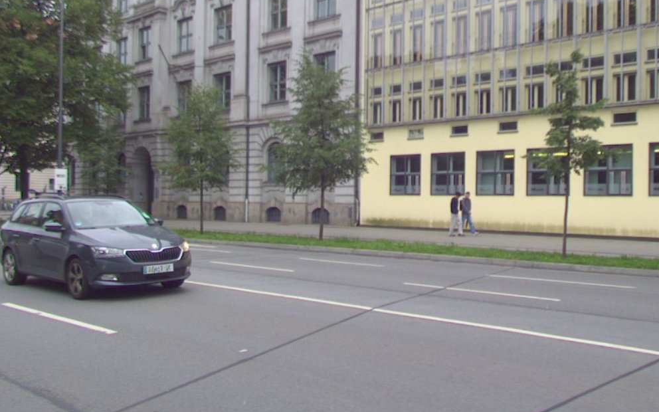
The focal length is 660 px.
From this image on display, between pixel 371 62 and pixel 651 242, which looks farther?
pixel 371 62

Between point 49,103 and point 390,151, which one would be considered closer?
point 390,151

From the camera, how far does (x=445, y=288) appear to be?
1003 centimetres

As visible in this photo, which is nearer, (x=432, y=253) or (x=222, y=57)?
(x=432, y=253)

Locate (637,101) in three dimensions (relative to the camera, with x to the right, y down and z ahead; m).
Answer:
(11.46, -3.79, 23.83)

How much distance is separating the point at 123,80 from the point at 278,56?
996 centimetres

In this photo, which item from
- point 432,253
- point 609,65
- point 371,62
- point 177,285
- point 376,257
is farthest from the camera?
point 371,62

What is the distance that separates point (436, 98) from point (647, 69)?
9625mm

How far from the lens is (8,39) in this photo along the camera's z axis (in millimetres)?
38810

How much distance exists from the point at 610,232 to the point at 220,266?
17.4 meters

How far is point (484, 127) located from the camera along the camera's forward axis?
28.6 meters

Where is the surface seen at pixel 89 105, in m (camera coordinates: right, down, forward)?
(-16.61, -6.84, 47.16)

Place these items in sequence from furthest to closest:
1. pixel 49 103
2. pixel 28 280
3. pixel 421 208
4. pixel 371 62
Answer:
1. pixel 49 103
2. pixel 371 62
3. pixel 421 208
4. pixel 28 280

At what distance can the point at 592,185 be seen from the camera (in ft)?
82.4

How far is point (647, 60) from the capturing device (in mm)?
23539

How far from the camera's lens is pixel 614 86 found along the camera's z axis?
80.5 feet

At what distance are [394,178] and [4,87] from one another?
962 inches

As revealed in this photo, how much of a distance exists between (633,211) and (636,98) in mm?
4062

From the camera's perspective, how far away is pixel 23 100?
38625mm

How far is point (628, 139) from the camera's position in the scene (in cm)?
2407

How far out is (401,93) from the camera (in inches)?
1245

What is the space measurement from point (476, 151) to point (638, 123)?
712 cm

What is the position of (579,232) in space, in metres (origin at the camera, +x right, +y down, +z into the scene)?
(9.82, 1.01, 25.43)
